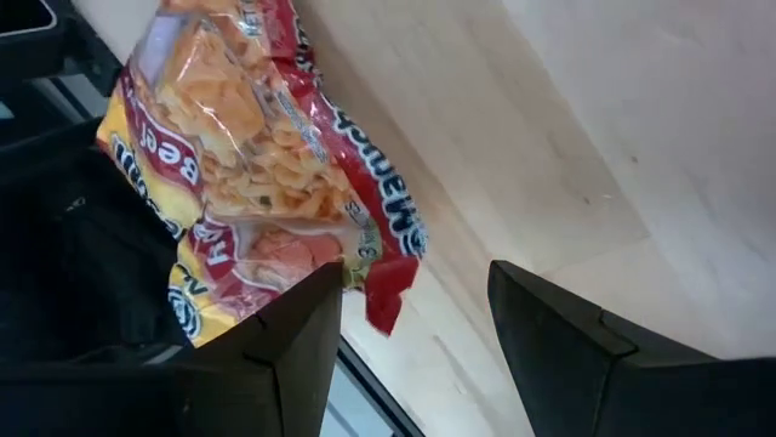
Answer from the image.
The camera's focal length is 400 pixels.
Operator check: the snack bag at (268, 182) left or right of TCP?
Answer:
left
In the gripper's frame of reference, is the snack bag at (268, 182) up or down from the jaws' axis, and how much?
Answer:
2.5 centimeters up
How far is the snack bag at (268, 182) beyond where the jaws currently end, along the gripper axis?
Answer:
roughly 1.3 centimeters
